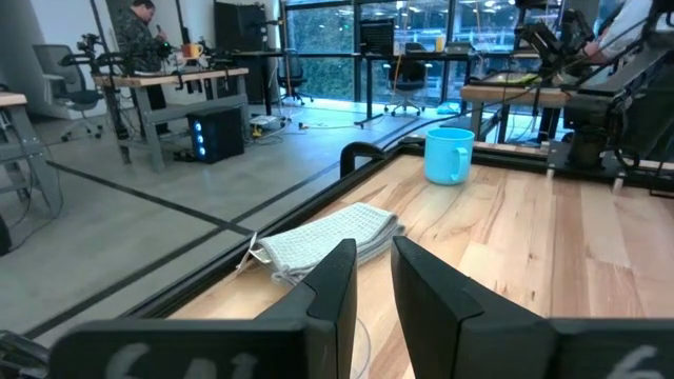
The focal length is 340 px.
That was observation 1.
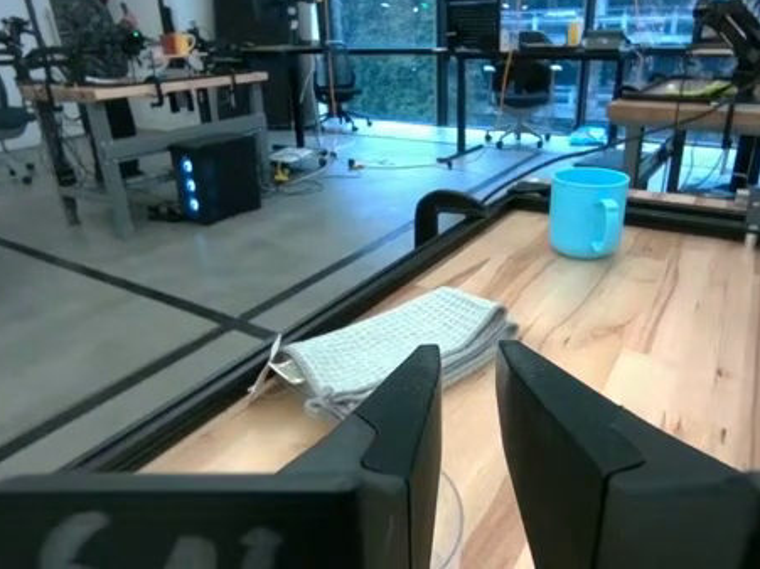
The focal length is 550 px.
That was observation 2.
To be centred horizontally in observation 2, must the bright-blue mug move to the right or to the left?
left
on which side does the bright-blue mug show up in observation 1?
right
